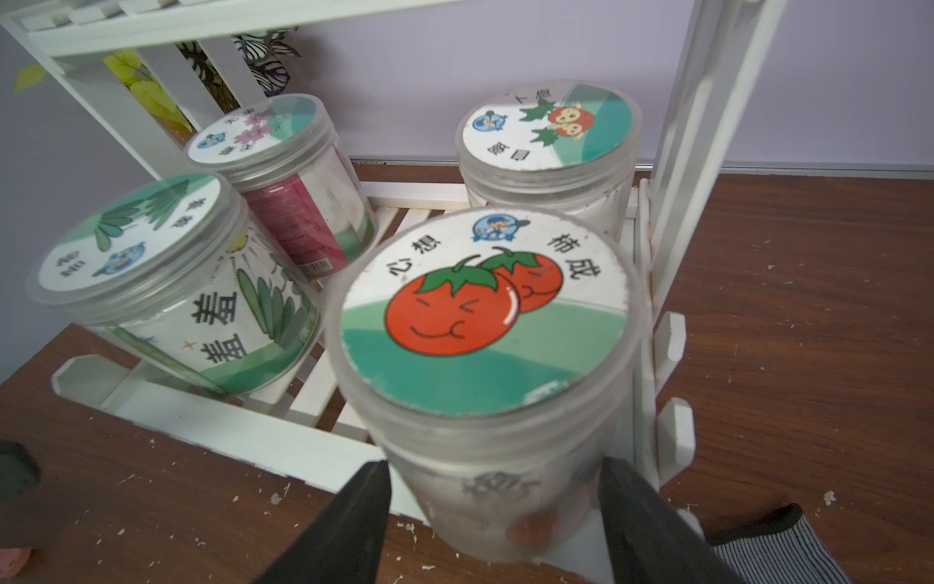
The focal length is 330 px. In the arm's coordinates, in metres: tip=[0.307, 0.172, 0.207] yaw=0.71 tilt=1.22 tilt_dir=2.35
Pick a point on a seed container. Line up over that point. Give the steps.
Seed container: at (480, 313)
Going straight down, the gripper lands at: (541, 566)
Offset right in the image ≈ 0.002 m
Offset up in the image ≈ 0.024 m
Image right, in the arm's axes = (cos(yaw), sin(yaw)) = (cos(0.71), sin(0.71)) = (0.758, 0.652)
Image up, in the arm's axes = (-sin(yaw), cos(yaw)) = (-0.652, 0.758)
Move = offset right · image right + offset up · image up = 0.002 · (0.758, 0.652) + 0.024 · (-0.652, 0.758) = (-0.014, 0.019) m
Target = tip + move = (0.307, 0.172) + (-0.014, 0.019) = (0.293, 0.191) m
Length of the move = √((-0.014)² + 0.019²) = 0.024 m
Already lined up (within 0.02 m)? 0.024 ≥ 0.02, so no
